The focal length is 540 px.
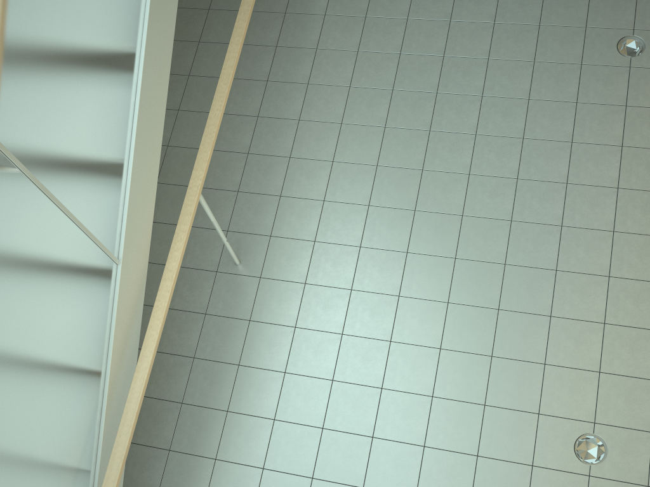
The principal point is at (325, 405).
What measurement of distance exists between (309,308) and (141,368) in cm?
131

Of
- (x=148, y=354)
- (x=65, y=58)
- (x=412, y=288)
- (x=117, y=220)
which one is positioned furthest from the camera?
(x=412, y=288)

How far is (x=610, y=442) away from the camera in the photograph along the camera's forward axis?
3202mm

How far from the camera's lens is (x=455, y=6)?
4.08 m

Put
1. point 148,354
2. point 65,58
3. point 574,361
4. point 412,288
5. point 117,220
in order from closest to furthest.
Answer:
point 65,58
point 117,220
point 148,354
point 574,361
point 412,288

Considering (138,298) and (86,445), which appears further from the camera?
(138,298)

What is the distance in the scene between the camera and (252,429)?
350 cm

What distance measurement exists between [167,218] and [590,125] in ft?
9.98

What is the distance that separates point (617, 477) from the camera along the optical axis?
3.15 m

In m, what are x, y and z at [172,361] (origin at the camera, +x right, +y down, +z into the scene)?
(-1.04, -0.30, 3.68)

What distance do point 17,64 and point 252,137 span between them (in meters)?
2.41

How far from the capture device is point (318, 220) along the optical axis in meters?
3.80

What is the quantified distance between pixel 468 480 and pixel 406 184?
2088 mm

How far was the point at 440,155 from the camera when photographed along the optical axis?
3.79 metres

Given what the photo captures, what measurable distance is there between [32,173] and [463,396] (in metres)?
2.52

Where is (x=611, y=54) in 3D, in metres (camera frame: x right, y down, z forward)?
(2.03, -2.48, 3.81)

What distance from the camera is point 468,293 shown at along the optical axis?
3528mm

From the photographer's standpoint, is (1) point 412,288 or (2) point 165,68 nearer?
(2) point 165,68

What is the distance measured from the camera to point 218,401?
11.7ft

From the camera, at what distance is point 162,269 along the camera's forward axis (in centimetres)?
386

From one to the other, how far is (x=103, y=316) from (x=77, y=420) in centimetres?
50

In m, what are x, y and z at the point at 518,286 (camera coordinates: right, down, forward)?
(1.26, -0.77, 3.50)

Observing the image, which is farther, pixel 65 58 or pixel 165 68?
pixel 165 68
